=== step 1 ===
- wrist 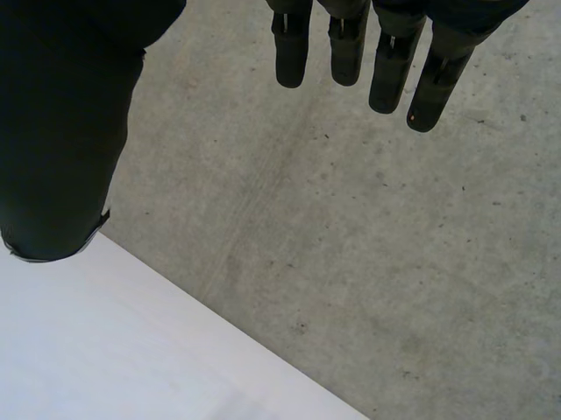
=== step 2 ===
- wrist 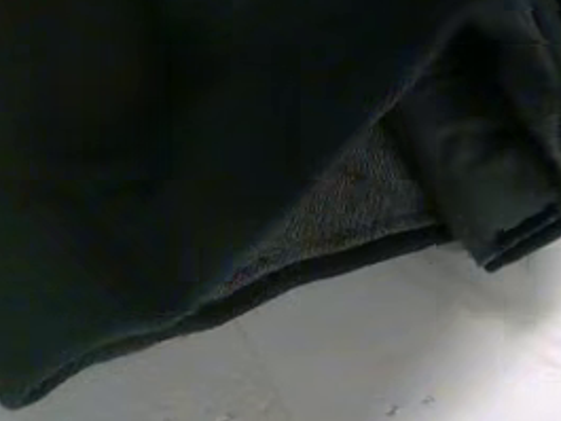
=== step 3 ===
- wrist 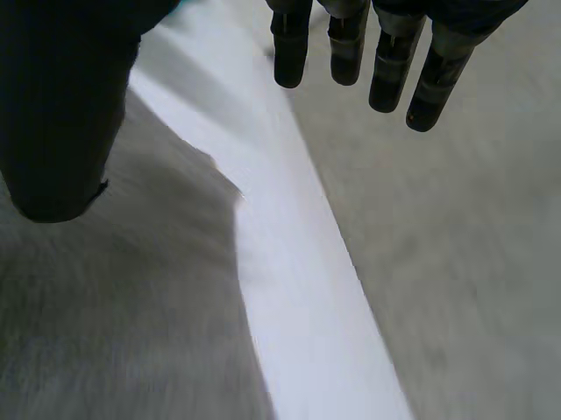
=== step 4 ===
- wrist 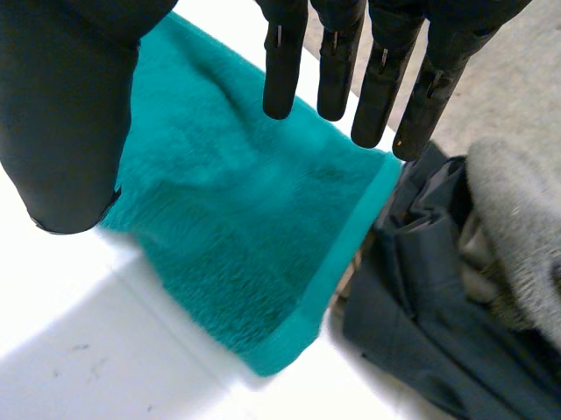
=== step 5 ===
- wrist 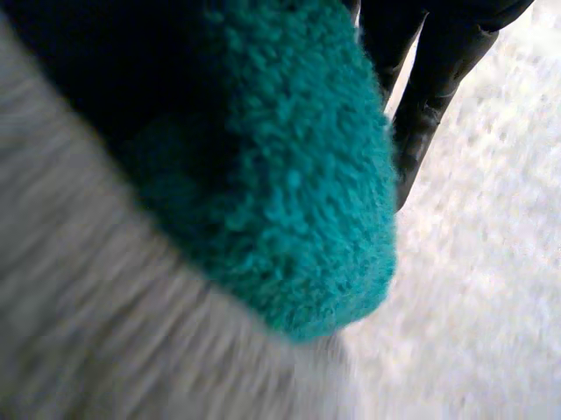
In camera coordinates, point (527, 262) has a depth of 49.6 cm.
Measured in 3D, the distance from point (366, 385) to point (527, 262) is 29.4 cm.
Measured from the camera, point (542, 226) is 50.7 cm away.
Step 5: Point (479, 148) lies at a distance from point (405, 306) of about 26.8 cm.
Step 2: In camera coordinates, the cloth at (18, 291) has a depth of 9.9 cm.
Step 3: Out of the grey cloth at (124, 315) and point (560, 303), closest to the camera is the grey cloth at (124, 315).
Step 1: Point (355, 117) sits 66.6 cm from the camera.
